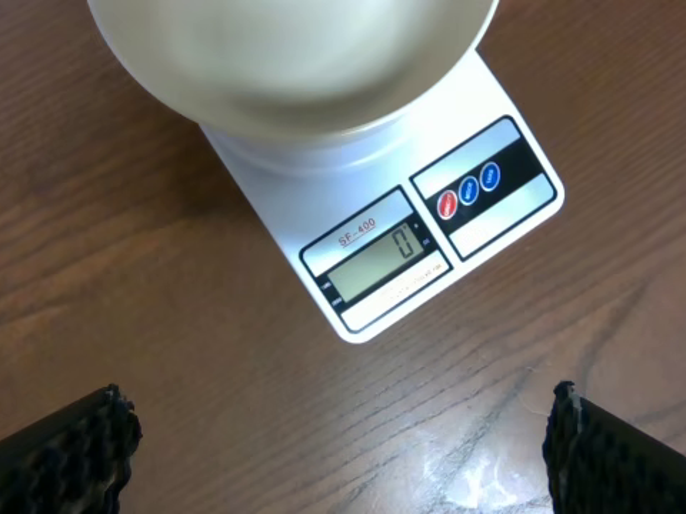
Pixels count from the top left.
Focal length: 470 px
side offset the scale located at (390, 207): Right 1 inch
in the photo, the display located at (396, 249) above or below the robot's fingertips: Above
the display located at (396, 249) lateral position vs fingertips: Right 1 inch
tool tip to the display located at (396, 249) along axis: 6 inches
